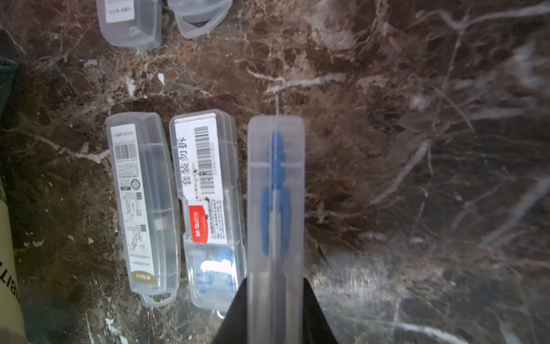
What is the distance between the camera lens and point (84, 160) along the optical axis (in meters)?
0.18

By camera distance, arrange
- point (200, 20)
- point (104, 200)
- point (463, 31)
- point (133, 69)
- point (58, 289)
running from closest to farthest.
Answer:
point (463, 31)
point (200, 20)
point (133, 69)
point (104, 200)
point (58, 289)

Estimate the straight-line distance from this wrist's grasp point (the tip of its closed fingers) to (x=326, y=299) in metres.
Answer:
0.05

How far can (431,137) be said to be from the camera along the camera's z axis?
101 mm

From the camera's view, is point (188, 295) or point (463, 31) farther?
point (188, 295)

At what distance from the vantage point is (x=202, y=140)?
0.12 metres

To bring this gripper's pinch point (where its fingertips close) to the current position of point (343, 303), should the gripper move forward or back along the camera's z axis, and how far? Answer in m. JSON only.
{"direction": "forward", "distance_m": 0.029}

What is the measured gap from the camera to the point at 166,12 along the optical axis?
0.448ft

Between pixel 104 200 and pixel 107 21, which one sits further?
pixel 104 200

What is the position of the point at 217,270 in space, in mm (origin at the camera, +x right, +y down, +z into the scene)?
(-38, 60, 132)

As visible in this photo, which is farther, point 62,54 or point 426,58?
point 62,54

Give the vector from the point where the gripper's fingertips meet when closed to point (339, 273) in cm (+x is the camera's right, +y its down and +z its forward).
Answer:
(4.2, 0.6, 2.7)

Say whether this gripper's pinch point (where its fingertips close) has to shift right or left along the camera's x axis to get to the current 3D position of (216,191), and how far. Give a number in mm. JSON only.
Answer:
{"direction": "left", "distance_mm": 37}

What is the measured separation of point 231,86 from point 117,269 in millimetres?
189

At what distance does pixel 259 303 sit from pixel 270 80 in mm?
111

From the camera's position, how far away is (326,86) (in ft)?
0.37

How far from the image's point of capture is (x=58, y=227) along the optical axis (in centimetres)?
19.9

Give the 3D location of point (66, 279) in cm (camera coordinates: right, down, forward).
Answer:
(-22.1, 10.2, 20.5)

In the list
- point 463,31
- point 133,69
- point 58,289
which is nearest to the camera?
point 463,31

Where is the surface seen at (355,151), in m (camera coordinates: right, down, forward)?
(0.048, -0.013, 0.112)

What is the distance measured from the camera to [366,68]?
0.347 feet

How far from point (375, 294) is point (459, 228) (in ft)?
0.19

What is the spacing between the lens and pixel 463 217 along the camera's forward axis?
0.10 meters

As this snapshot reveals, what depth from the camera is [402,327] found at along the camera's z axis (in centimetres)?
11.5

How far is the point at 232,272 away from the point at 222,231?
1.08 inches

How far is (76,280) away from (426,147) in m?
0.33

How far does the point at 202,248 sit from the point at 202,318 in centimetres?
7.0
